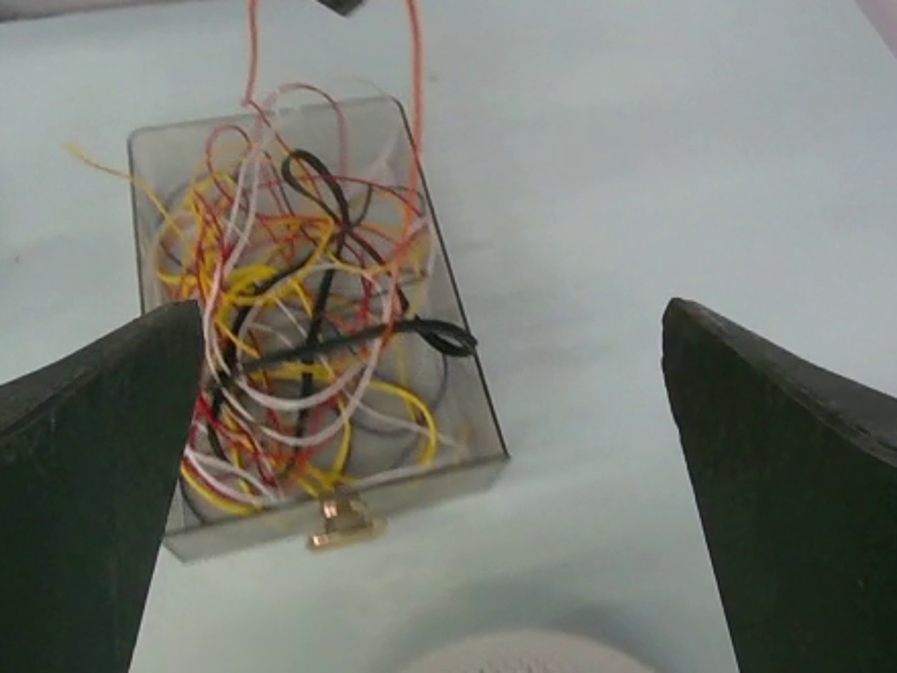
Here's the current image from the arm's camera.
left or right of the gripper, the white round perforated spool at 514,671?
Answer:
The white round perforated spool at 514,671? right.
How much distance separates the camera from the white round perforated spool at 514,671 in cm?
Answer:
It's about 32.1 cm away.
